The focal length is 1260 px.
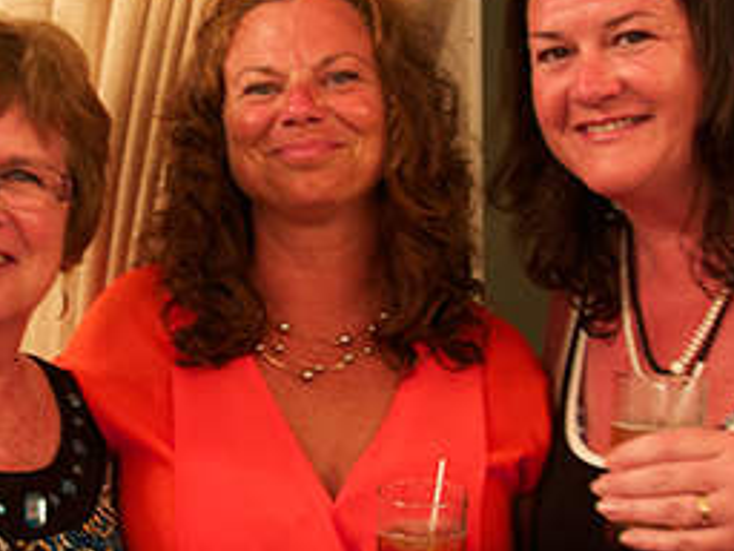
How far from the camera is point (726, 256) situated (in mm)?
1523

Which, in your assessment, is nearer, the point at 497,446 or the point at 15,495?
the point at 15,495

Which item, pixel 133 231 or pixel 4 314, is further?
pixel 133 231

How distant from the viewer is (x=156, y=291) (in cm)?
173

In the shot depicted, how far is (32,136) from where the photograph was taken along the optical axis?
1.38 m

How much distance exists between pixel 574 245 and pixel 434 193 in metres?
0.20

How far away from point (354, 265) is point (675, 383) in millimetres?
585

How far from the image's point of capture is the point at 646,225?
1.64 meters

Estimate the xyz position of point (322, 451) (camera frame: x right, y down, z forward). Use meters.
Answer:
(-0.06, 0.22, 1.64)

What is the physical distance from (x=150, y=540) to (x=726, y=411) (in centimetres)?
70

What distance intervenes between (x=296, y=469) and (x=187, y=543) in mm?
160

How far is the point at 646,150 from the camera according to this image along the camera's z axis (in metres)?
1.51

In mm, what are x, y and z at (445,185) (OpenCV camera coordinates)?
(106, -125, 1753)

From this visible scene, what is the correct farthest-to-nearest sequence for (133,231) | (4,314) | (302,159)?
(133,231) → (302,159) → (4,314)

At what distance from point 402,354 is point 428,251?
14 centimetres

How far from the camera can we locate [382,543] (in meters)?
1.36

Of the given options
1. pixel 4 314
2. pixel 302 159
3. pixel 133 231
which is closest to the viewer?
pixel 4 314

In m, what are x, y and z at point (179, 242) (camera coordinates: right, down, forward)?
(-0.26, -0.05, 1.74)

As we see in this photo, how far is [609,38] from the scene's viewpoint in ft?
4.98

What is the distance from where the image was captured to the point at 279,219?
175cm

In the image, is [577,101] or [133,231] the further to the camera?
[133,231]

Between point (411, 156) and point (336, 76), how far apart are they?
5.8 inches

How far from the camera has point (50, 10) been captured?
1.98m
